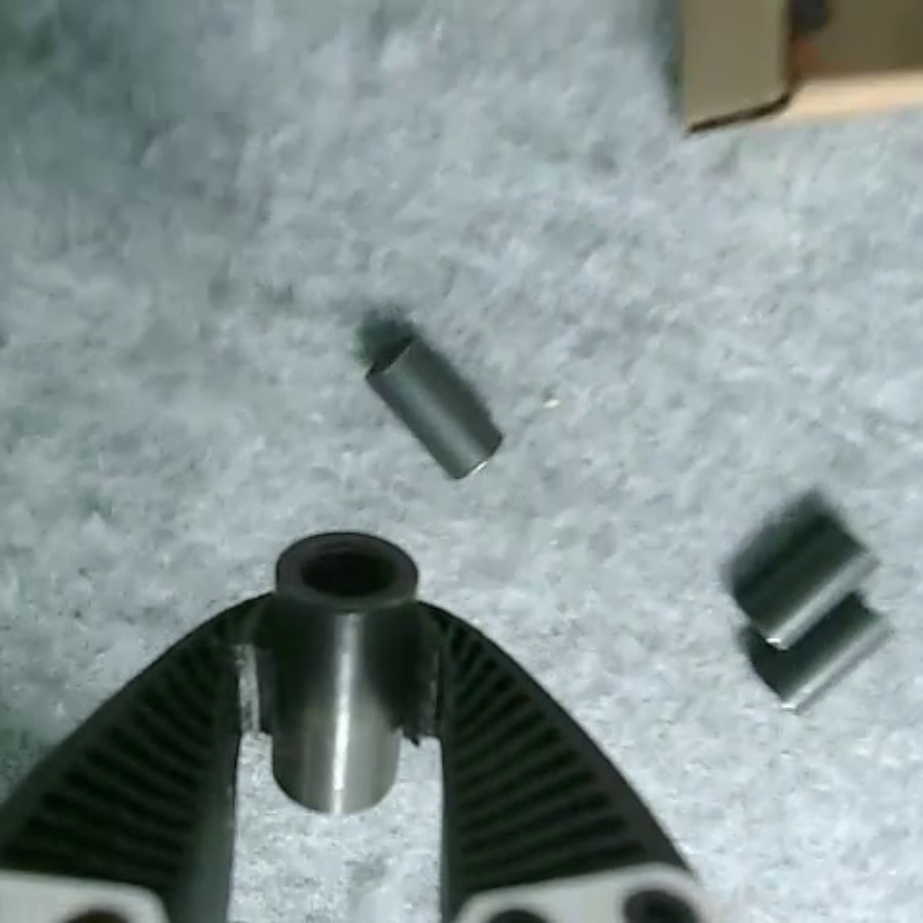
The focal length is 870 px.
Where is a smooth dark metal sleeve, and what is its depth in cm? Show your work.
Pixel: (337, 695)
Opposite edges: (274, 673), (418, 673)
Span in the image = 418 - 274 = 144 px
Real span ~ 1.9 cm
Distance from the camera = focal length * real span / span in the image = 870 * 1.9 / 144 = 11.5 cm
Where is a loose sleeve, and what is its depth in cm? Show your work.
Pixel: (433, 408)
Opposite edges: (409, 428), (465, 379)
Span in the image = sqrt((465 - 409)**2 + (428 - 379)**2) = 74 px
Real span ~ 1.9 cm
Distance from the camera = focal length * real span / span in the image = 870 * 1.9 / 74 = 22.3 cm
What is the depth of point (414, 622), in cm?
11.4
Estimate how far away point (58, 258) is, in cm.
20.7
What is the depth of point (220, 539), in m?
0.228
